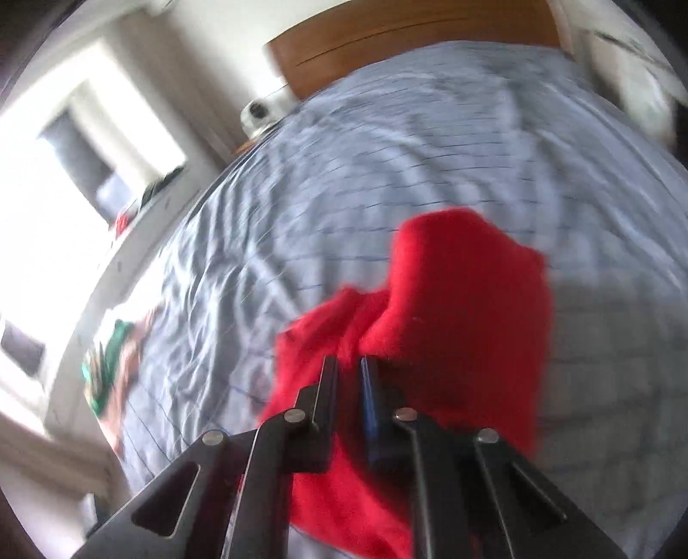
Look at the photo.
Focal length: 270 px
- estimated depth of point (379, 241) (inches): 13.2
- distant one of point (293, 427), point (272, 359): point (272, 359)
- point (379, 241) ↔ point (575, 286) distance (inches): 9.5
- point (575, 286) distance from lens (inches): 7.5
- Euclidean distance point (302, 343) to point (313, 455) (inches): 8.0
